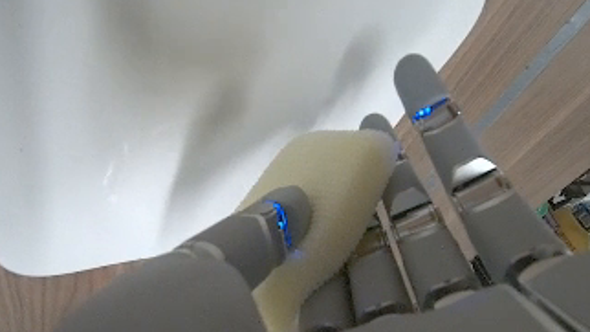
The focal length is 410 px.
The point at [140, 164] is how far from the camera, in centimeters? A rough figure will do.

About 20 centimeters.

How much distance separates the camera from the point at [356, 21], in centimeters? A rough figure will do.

About 18 centimeters.

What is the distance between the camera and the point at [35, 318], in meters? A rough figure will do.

About 0.29 meters.

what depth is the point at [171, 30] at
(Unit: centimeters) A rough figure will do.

About 16 centimeters.

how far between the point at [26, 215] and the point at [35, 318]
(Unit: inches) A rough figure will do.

About 6 inches.

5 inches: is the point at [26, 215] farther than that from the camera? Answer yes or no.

Yes.

